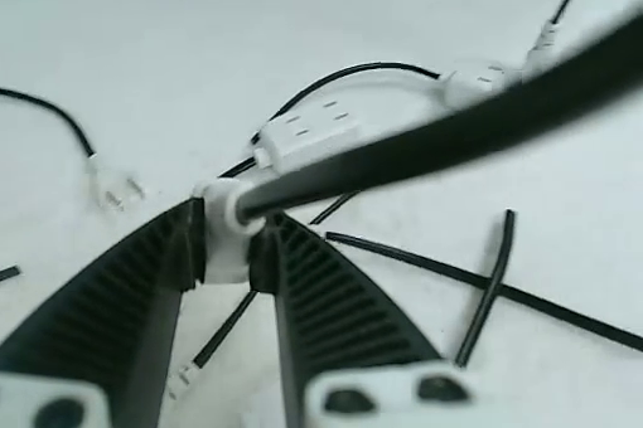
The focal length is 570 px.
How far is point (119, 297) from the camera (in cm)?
9.8
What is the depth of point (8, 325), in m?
0.253
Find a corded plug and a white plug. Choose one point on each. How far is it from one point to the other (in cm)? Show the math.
Corded plug: at (115, 188), depth ≈ 29.6 cm
White plug: at (319, 130), depth ≈ 29.1 cm
Difference across the image ≈ 11.0 cm
Depth difference = 29.6 - 29.1 = 0.5 cm
Total distance = √(difference across the image² + depth difference²) = √(11.0² + 0.5²) = 11.0 cm
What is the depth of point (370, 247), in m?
0.252
